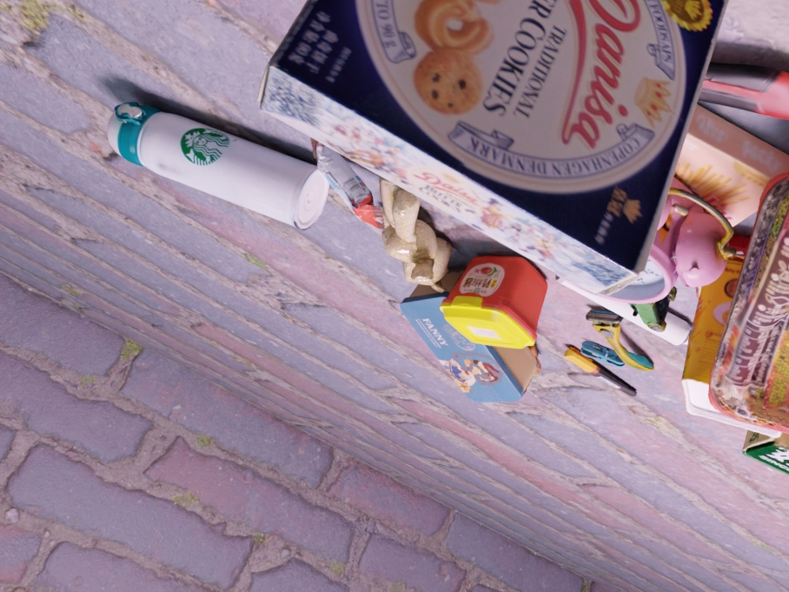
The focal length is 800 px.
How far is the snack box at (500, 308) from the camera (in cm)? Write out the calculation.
Edge pixels: (442, 302), (543, 301)
Actual span parallel to the image plane ~ 10.5 cm
Span in pixels = sqrt((543 - 442)**2 + (302 - 301)**2) = 101 px
Depth = focal length * actual span / span in pixels = 800 * 10.5 / 101 = 83.2 cm
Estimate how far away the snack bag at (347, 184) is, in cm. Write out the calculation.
Edge pixels: (314, 139), (380, 228)
Actual span parallel to the image plane ~ 10.5 cm
Span in pixels = sqrt((380 - 314)**2 + (228 - 139)**2) = 111 px
Depth = focal length * actual span / span in pixels = 800 * 10.5 / 111 = 75.7 cm
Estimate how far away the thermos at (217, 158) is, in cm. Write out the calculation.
Edge pixels: (108, 121), (324, 204)
Actual span parallel to the image plane ~ 23.5 cm
Span in pixels = sqrt((324 - 108)**2 + (204 - 121)**2) = 231 px
Depth = focal length * actual span / span in pixels = 800 * 23.5 / 231 = 81.4 cm
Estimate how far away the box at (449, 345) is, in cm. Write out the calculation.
Edge pixels: (416, 286), (524, 394)
Actual span parallel to the image plane ~ 17.5 cm
Span in pixels = sqrt((524 - 416)**2 + (394 - 286)**2) = 153 px
Depth = focal length * actual span / span in pixels = 800 * 17.5 / 153 = 91.5 cm
